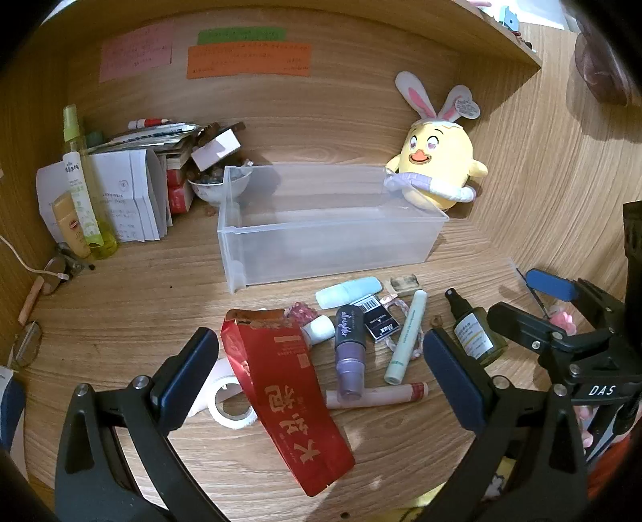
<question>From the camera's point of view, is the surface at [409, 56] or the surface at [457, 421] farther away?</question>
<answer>The surface at [409, 56].</answer>
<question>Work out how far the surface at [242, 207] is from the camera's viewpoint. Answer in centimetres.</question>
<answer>Approx. 35.5 centimetres.</answer>
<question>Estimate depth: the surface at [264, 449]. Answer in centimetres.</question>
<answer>Approx. 13.5 centimetres.</answer>
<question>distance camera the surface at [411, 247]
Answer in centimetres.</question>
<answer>Approx. 28.8 centimetres.</answer>
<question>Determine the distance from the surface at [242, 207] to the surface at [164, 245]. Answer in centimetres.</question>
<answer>Approx. 13.1 centimetres.</answer>
